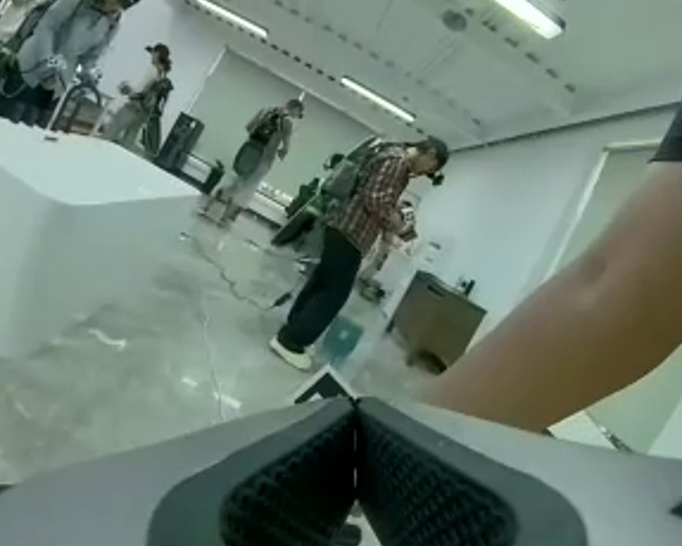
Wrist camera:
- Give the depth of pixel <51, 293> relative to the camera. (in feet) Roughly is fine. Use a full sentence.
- The camera sees pixel <51, 293> at a depth of 3 ft.
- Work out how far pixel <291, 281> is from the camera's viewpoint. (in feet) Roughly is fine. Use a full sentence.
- The camera is separated from pixel <291, 281> by 12 ft.
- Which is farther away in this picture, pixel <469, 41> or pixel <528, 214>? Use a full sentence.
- Depth comparison of pixel <469, 41> and pixel <528, 214>: the farther is pixel <528, 214>.
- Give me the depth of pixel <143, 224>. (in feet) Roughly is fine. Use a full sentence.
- The camera is separated from pixel <143, 224> by 5 ft.
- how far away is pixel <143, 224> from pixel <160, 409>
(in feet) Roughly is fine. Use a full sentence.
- distance from pixel <160, 409> to pixel <143, 224> is roughly 3 ft
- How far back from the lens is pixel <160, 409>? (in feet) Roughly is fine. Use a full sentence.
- The camera's distance to pixel <160, 409> comes out to 4 ft.
